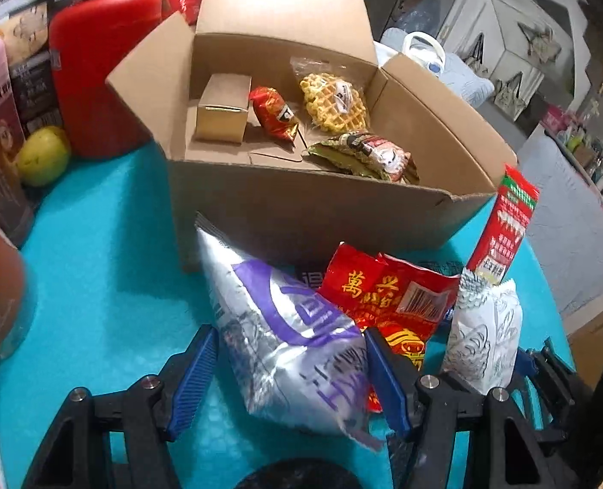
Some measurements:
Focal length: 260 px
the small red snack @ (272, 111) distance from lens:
21.3 cm.
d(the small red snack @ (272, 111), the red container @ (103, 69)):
15.1 cm.
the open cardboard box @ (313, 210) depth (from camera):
12.1 cm.
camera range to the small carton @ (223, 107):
19.1 cm.
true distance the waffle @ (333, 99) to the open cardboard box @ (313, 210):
20.8 cm.
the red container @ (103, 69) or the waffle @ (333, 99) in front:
The red container.
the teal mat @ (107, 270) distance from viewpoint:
13.2 cm.
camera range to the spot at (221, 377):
12.0 cm.
